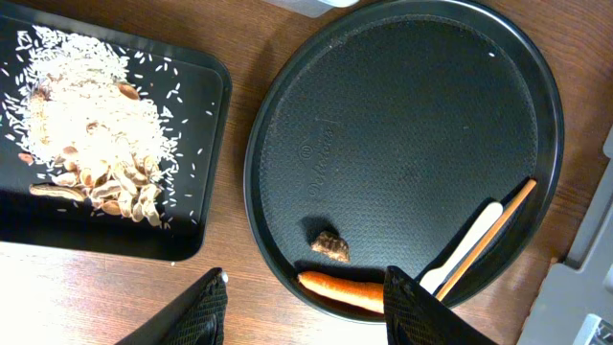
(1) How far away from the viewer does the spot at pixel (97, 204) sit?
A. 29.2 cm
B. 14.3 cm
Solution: A
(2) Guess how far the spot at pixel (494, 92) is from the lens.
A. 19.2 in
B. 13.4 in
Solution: B
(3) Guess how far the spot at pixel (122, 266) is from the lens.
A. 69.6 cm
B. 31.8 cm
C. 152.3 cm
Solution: B
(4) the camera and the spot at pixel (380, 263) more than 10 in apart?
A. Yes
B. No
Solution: A
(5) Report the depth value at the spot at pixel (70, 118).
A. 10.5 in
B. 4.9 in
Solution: A
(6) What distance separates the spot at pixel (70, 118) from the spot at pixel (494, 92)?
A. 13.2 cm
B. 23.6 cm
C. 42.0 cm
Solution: C
